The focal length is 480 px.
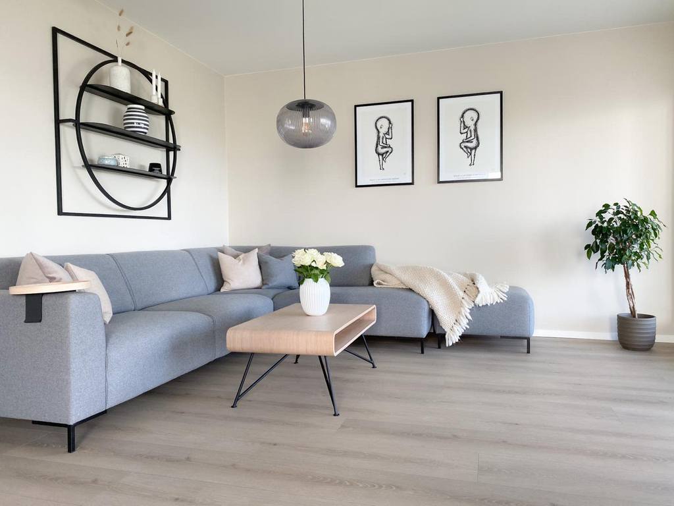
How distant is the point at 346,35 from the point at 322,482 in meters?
3.46

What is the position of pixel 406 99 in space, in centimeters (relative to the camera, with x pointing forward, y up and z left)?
(441, 142, -64)

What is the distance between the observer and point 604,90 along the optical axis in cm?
395

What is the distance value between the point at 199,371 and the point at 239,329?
0.96 m

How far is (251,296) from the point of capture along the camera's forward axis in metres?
3.59

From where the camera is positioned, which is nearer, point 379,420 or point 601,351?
point 379,420

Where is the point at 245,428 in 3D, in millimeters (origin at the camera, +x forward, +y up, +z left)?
(2188, -808, 420)

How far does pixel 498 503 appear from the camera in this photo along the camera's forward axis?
5.08 ft

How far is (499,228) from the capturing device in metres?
4.21

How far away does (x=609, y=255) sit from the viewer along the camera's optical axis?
3.62m

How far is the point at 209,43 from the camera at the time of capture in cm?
408

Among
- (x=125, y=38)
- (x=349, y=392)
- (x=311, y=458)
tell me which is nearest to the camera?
(x=311, y=458)

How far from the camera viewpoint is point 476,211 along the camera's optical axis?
4254mm

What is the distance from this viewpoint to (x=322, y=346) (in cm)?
225

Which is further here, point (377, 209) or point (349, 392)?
point (377, 209)

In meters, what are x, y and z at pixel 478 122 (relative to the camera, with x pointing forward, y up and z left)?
(4.21, 1.16, -1.26)

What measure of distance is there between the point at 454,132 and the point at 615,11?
145 cm

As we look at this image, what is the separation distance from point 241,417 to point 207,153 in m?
3.00

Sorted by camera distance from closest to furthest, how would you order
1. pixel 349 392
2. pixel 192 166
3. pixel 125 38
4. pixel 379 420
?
1. pixel 379 420
2. pixel 349 392
3. pixel 125 38
4. pixel 192 166

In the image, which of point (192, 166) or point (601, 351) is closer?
point (601, 351)

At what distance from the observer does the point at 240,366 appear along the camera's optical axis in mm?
3279

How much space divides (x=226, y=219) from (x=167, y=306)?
198cm

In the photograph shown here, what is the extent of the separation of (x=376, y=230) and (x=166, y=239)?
6.20ft
